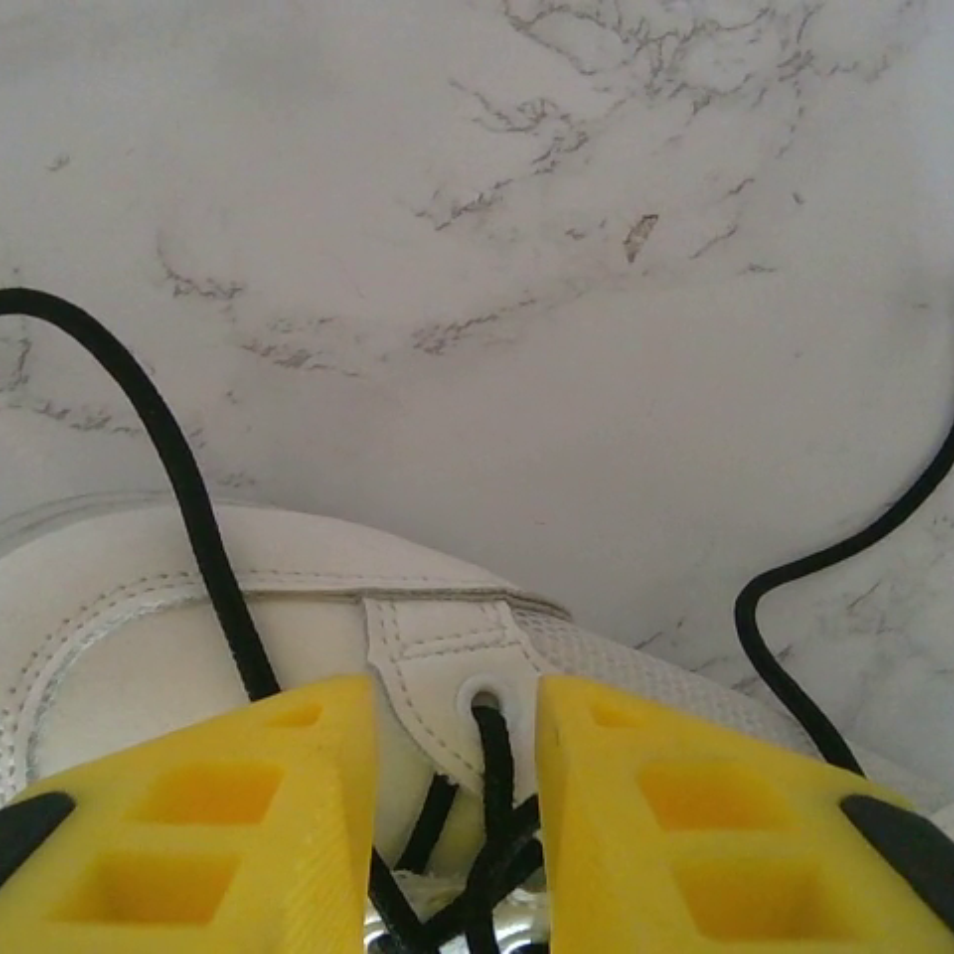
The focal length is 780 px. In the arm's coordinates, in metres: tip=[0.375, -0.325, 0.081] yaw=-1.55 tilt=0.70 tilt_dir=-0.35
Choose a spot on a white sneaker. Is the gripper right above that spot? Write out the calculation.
White sneaker: pixel (64, 640)
Where the gripper would land: (432, 701)
Error right in the image ≈ -0.048 m
Error up in the image ≈ 0.008 m
Image right, in the arm's axes = (cos(yaw), sin(yaw)) = (cos(-1.55), sin(-1.55)) = (0.021, -1.000)
Image up, in the arm's axes = (-sin(yaw), cos(yaw)) = (1.000, 0.021)
Move = error right · image right + error up · image up = -0.048 · (0.021, -1.000) + 0.008 · (1.000, 0.021) = (0.007, 0.048) m
Target = tip + move = (0.375, -0.325) + (0.007, 0.048) = (0.382, -0.277) m
Distance to move = √(0.007² + 0.048²) = 0.049 m
Lined up (within 0.02 m)? 0.049 ≥ 0.02, so no
